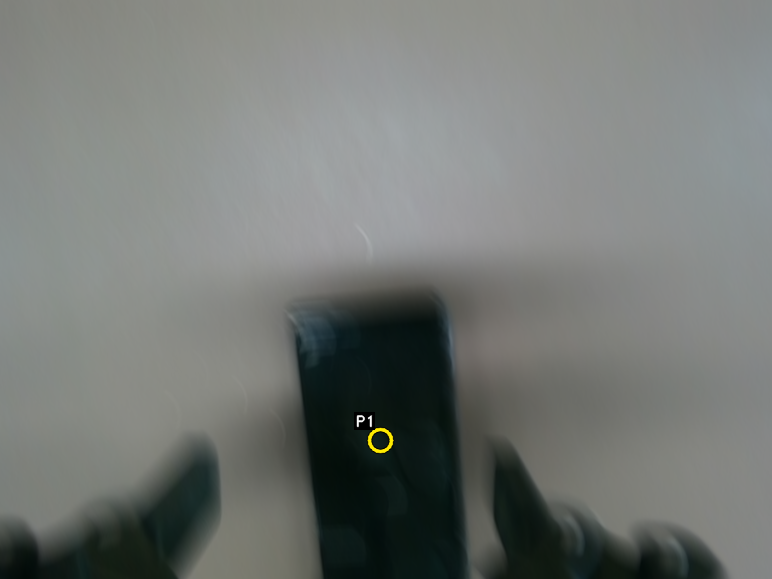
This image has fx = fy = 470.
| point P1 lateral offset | Right: 0.7 cm |
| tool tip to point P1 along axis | 5.1 cm |
